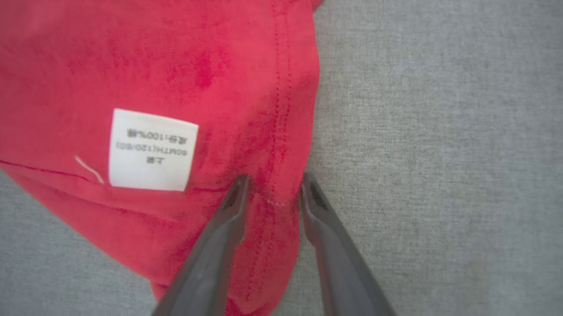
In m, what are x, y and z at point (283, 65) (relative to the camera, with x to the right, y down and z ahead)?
(0.000, -0.051, 0.100)

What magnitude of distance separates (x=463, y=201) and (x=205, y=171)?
117mm

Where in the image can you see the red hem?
(281, 131)

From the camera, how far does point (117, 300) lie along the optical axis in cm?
10.1

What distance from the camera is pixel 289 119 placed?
10.0 cm

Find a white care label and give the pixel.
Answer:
[152, 149]

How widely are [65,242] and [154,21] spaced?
12.2 cm

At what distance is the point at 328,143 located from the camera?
0.098 meters

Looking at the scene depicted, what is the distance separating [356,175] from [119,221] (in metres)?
0.115

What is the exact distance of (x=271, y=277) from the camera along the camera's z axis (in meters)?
0.099

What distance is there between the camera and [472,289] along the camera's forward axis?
0.296 feet

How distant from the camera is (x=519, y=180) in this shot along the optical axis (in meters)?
0.091

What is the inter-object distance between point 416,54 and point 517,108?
0.053 meters

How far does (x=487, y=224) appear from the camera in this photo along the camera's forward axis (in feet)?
0.299

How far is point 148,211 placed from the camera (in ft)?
0.325

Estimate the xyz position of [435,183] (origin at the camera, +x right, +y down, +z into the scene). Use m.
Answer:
(0.068, 0.004, 0.094)
